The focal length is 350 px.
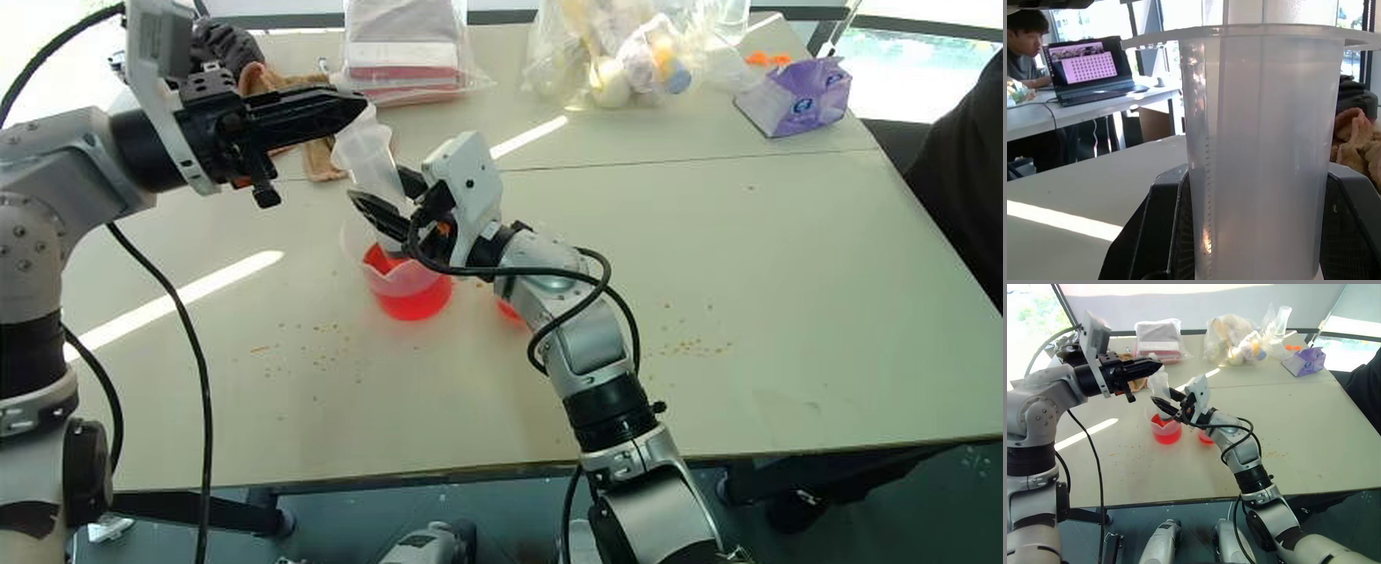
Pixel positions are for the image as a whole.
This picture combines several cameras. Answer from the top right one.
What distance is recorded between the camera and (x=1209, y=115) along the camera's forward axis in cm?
7.6

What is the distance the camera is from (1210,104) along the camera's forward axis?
7.6 centimetres

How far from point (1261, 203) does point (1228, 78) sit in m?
0.03

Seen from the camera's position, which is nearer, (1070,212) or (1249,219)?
(1249,219)

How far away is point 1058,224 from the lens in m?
0.40

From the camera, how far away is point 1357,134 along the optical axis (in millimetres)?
469

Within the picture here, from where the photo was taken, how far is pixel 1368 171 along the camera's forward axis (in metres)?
0.39

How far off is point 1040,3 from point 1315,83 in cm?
9.3

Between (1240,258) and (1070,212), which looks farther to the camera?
(1070,212)

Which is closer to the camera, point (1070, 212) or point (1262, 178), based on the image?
point (1262, 178)

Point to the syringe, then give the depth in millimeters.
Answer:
[1256, 190], 75 millimeters

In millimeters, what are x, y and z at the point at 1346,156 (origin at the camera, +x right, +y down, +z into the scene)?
(190, 21, 422)

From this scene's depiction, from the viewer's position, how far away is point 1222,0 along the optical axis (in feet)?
0.25

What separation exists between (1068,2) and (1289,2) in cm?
8.3

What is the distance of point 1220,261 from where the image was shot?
8.1 centimetres

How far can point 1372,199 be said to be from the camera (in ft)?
0.23

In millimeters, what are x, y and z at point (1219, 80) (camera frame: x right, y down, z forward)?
(5, -12, 73)

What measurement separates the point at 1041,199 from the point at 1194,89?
1.464ft
